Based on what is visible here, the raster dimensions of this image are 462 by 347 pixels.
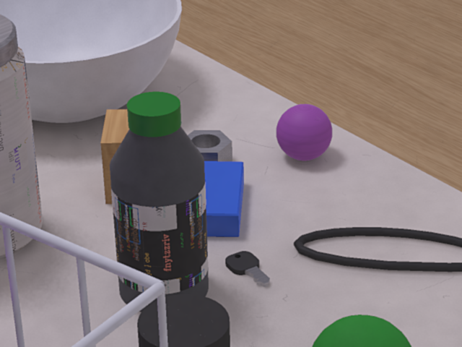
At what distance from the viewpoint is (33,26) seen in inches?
41.12

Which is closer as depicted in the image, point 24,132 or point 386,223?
point 24,132

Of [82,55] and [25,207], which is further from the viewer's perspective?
[82,55]

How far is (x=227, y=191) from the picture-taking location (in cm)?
84.5

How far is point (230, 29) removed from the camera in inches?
104.00

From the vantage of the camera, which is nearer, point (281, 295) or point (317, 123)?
point (281, 295)

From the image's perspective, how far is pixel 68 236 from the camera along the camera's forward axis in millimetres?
836

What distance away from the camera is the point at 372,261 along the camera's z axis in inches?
31.28

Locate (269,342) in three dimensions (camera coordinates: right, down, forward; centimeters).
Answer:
(2.2, 9.6, 73.7)

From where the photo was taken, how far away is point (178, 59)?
41.78 inches

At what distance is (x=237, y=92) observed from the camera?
3.308 ft

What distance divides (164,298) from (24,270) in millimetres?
213

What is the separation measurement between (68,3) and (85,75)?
0.553ft

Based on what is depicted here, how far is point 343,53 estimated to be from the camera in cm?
253.0

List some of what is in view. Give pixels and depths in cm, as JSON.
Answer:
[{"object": "key", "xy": [247, 267], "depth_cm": 79.5}, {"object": "bowl", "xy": [90, 37], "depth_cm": 104.8}]

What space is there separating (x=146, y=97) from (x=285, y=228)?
0.159 metres

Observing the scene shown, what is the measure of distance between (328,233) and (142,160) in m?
0.161

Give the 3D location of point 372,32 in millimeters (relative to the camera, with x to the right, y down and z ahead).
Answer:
(286, -284, 2613)
